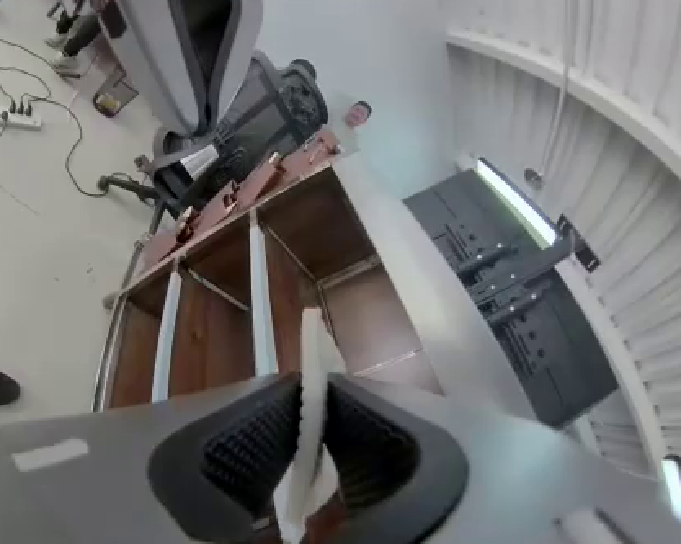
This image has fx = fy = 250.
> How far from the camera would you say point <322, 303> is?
89.3 centimeters.
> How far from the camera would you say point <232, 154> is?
91.7 centimeters.
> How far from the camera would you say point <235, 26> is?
9.1 centimeters.
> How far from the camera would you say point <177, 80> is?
7.8 centimeters.
